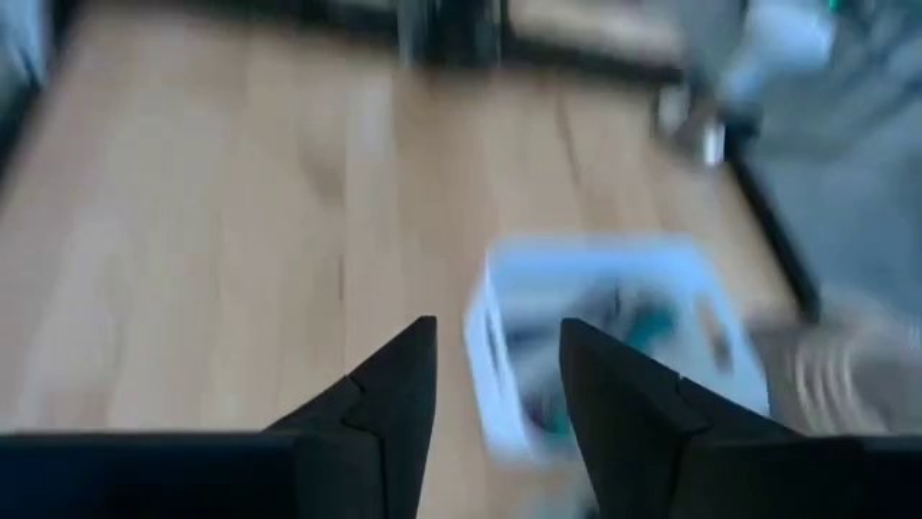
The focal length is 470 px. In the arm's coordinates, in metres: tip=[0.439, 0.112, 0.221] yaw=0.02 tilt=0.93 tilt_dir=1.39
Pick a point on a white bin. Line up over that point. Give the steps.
White bin: pixel (542, 271)
Spot straight below the gripper: (379, 469)
Error right in the image ≈ 0.121 m
Error up in the image ≈ 0.157 m
Image right, in the arm's axes = (cos(yaw), sin(yaw)) = (cos(0.02), sin(0.02)) = (1.000, 0.020)
Image up, in the arm's axes = (-sin(yaw), cos(yaw)) = (-0.020, 1.000)
Move = error right * image right + error up * image up = 0.121 * (1.000, 0.020) + 0.157 * (-0.020, 1.000) = (0.118, 0.159) m
New position = tip + move = (0.439, 0.112) + (0.118, 0.159) = (0.557, 0.271) m
Length of the move = sqrt(0.118^2 + 0.159^2) = 0.198 m
Lined up before moving (within 0.02 m)? 0.198 >= 0.02, so no
